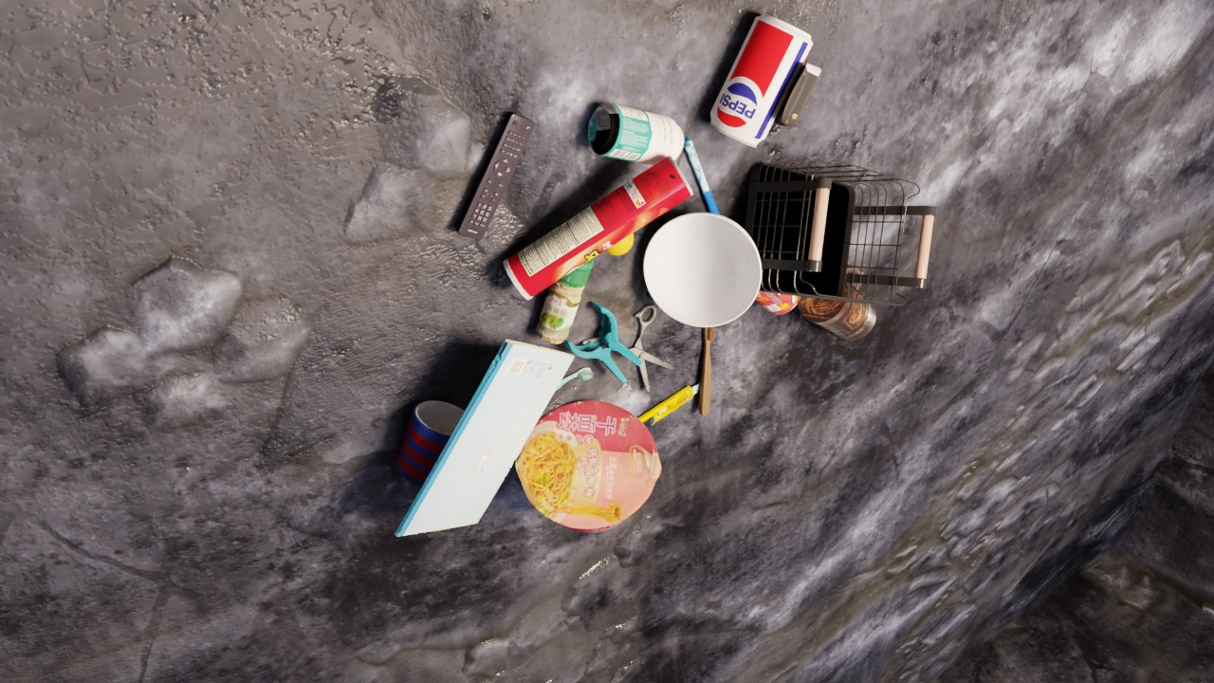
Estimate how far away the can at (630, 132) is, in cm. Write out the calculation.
Opposite edges: (587, 123), (684, 145)
Physical size across the view: about 10.7 cm
Apparent size = sqrt((684 - 587)^2 + (145 - 123)^2) = 99 px
Focal length: about 870 px
Distance = focal length * physical size / apparent size = 870 * 10.7 / 99 = 94.0 cm
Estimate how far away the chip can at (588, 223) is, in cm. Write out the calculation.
Opposite edges: (511, 283), (682, 174)
Physical size across the view: about 22.1 cm
Apparent size = sqrt((682 - 511)^2 + (283 - 174)^2) = 203 px
Distance = focal length * physical size / apparent size = 870 * 22.1 / 203 = 94.7 cm
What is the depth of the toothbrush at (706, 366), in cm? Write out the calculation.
Opposite edges: (709, 327), (703, 416)
Physical size across the view: about 12.9 cm
Apparent size = sqrt((709 - 703)^2 + (416 - 327)^2) = 89 px
Distance = focal length * physical size / apparent size = 870 * 12.9 / 89 = 126.1 cm
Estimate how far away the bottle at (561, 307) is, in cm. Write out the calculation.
Opposite edges: (588, 260), (558, 344)
Physical size across the view: about 10.5 cm
Apparent size = sqrt((588 - 558)^2 + (344 - 260)^2) = 89 px
Distance = focal length * physical size / apparent size = 870 * 10.5 / 89 = 102.6 cm
